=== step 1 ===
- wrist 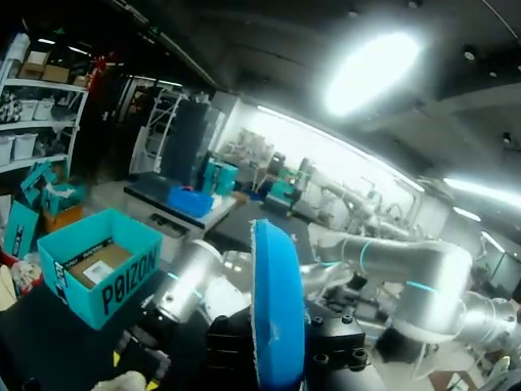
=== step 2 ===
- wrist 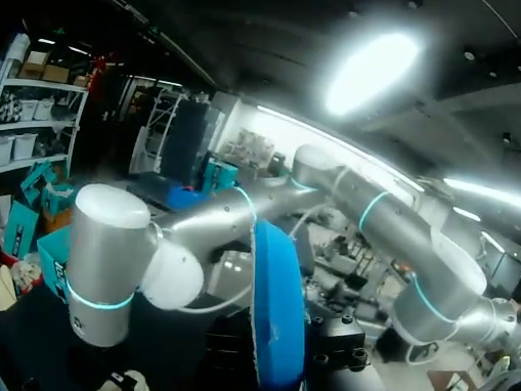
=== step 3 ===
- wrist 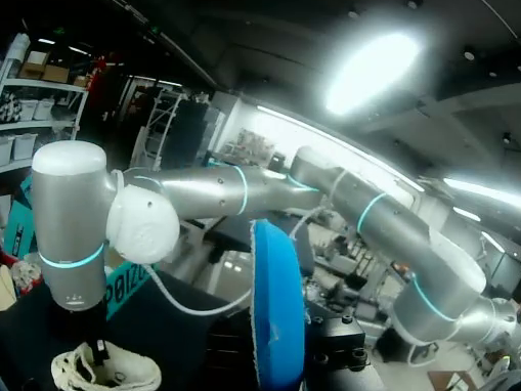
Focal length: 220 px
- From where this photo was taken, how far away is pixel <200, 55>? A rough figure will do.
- It's 3.9 metres away.
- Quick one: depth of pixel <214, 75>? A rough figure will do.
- About 5.0 metres.
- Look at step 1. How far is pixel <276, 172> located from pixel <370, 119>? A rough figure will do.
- Roughly 2.7 metres.
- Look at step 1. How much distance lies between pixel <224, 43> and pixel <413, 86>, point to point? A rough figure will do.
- I'd say 3.7 metres.
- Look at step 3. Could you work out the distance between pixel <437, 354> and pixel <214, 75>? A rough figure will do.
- 7.2 metres or so.
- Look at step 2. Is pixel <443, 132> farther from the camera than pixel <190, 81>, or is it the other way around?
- Pixel <190, 81> is farther.
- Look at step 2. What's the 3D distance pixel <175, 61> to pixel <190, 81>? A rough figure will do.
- It comes to 0.8 metres.
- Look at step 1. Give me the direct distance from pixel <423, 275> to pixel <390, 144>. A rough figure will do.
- Around 6.1 metres.
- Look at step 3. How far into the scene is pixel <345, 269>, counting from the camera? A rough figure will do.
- About 3.1 metres.
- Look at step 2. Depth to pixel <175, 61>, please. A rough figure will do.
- That's 4.4 metres.
